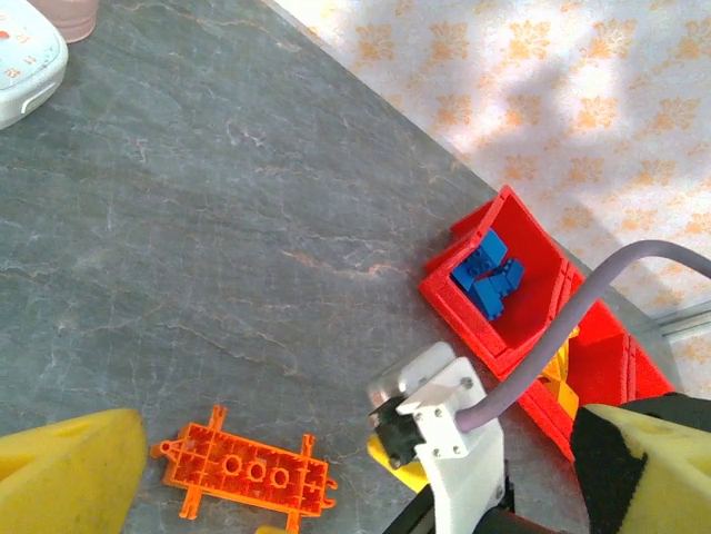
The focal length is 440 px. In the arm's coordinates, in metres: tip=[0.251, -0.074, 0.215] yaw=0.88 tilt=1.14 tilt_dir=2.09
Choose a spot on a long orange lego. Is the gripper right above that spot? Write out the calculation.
Long orange lego: at (247, 473)
Spot straight below the gripper: (126, 497)
Offset right in the picture ≈ 0.057 m
Offset up in the picture ≈ 0.014 m
Picture right, in the arm's axes = (cos(yaw), sin(yaw)) = (cos(0.88), sin(0.88)) = (0.637, 0.771)
Picture up, in the arm's axes = (-sin(yaw), cos(yaw)) = (-0.771, 0.637)
Move = offset right * picture right + offset up * picture up = 0.057 * (0.637, 0.771) + 0.014 * (-0.771, 0.637) = (0.026, 0.053) m
Target = tip + move = (0.251, -0.074) + (0.026, 0.053) = (0.277, -0.021) m
Distance to move = sqrt(0.026^2 + 0.053^2) = 0.059 m
Lined up (within 0.02 m)? 0.059 >= 0.02, so no
